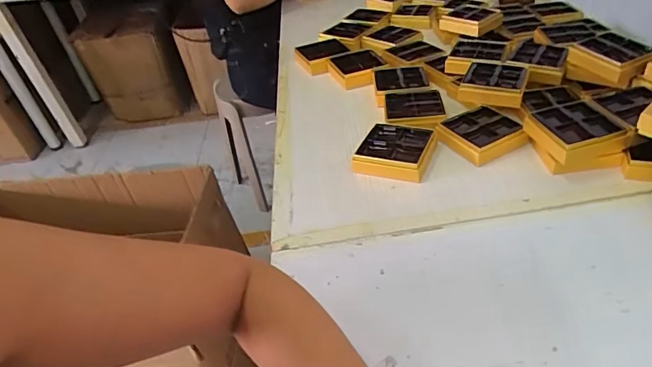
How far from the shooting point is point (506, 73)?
2.344 feet

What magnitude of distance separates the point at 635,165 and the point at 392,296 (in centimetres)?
37.7

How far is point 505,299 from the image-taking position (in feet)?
1.400

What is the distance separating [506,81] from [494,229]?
1.027ft

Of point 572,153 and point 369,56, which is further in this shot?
point 369,56

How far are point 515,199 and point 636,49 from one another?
406 mm

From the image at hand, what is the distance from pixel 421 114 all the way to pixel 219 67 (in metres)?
1.925

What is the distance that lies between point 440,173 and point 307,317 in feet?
1.130

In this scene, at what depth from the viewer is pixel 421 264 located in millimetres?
485

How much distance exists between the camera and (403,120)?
693mm

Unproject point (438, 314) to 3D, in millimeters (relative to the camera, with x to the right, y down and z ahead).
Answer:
(113, 130, 425)

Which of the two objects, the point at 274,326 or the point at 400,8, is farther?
the point at 400,8

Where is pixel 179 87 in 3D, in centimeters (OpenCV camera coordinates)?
(-77.5, -52.1, 264.2)

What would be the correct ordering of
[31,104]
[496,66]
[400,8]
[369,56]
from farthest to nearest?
[31,104], [400,8], [369,56], [496,66]

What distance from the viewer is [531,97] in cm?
72.5

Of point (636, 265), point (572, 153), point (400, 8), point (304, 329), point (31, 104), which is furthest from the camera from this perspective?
point (31, 104)

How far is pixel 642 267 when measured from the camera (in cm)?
43.1

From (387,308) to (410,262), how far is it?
0.065 metres

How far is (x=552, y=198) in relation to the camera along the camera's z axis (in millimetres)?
537

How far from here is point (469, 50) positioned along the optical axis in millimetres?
804

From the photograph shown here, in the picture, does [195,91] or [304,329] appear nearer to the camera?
[304,329]

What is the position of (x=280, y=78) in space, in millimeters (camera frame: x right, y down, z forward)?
(-88, -222, 995)

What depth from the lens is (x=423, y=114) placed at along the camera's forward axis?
72.2cm
